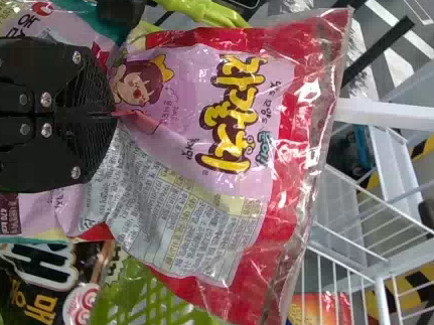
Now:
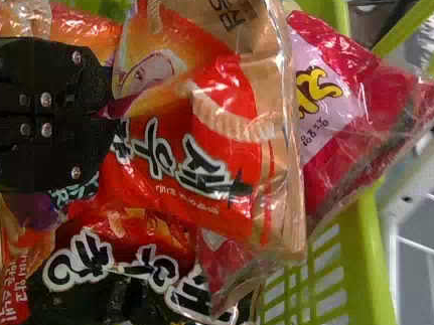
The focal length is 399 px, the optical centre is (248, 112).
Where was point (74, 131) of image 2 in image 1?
on the gripper
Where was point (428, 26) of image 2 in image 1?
out of view
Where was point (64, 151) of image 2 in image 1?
on the gripper
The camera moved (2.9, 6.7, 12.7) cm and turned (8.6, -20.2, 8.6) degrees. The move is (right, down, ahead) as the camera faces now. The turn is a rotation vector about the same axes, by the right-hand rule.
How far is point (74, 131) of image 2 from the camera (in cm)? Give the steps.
In image 1: it moves with the camera, so can't triangulate
Depth ≈ 14.9 cm
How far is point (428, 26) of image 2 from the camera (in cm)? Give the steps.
In image 1: out of view, so can't triangulate
Depth ≈ 323.0 cm
